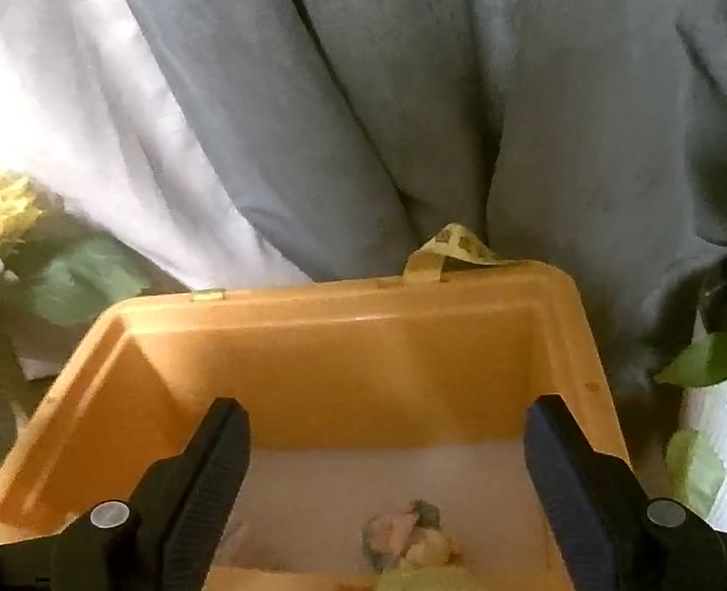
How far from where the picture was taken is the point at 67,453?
261 mm

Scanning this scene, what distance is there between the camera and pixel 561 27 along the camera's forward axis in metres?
0.200

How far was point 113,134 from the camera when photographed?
0.332 meters

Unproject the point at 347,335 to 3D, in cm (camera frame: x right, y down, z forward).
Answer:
(-0.9, 2.3, 31.7)

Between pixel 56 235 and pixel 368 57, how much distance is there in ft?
0.852

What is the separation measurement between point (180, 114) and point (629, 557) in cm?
39.7

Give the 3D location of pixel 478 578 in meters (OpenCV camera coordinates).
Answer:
(0.035, 0.088, 0.151)

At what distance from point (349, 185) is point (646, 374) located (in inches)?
10.17

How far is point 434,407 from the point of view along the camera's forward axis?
13.45 inches

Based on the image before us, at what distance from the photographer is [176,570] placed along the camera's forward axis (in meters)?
0.072

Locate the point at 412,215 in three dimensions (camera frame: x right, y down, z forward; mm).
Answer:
(31, -51, 342)

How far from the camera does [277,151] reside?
0.996ft

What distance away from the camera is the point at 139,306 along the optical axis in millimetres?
337

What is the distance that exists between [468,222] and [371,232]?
0.202 ft

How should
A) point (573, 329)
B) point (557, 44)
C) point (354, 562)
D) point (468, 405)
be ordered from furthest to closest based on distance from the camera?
point (468, 405), point (354, 562), point (573, 329), point (557, 44)

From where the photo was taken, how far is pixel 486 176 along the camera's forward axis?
32.2 centimetres

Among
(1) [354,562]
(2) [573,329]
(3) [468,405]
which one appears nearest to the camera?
(2) [573,329]

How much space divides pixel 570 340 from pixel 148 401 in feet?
0.879

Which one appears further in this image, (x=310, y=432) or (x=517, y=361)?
(x=310, y=432)

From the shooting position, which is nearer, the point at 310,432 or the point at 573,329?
the point at 573,329

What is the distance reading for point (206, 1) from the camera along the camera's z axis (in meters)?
0.238

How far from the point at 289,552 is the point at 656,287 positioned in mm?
290
